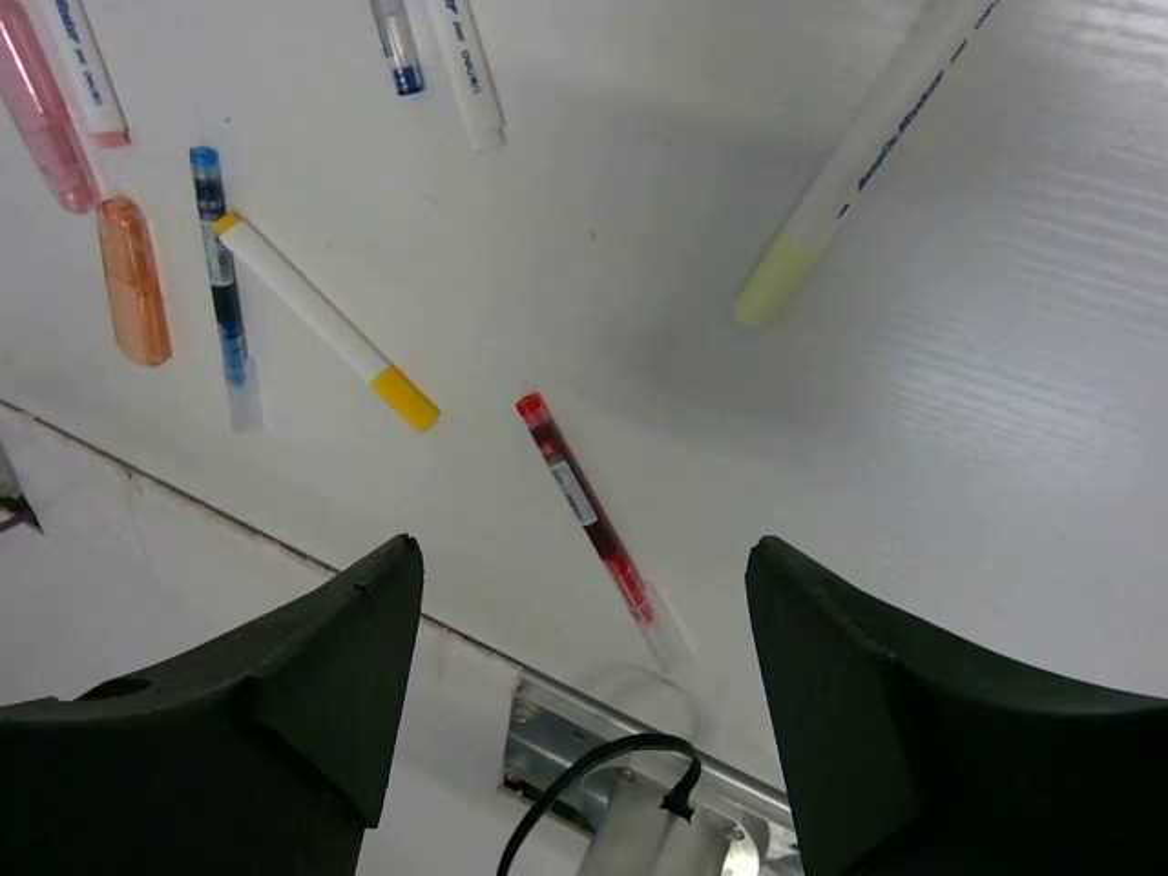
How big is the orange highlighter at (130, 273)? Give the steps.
Actual size ≈ 8.3 cm
Edge pixels: (117, 197), (147, 366)
Size in the image = sqrt((147 - 117)^2 + (366 - 197)^2) = 172 px
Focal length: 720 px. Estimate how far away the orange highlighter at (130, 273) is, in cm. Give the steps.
Distance from the camera = focal length * actual size / size in the image = 720 * 8.3 / 172 = 34.7 cm
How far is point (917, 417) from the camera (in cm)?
22.5
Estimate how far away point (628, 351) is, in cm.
25.6
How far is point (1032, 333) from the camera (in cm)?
19.9
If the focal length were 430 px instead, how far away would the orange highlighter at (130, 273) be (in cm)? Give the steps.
Distance from the camera = focal length * actual size / size in the image = 430 * 8.3 / 172 = 20.8 cm
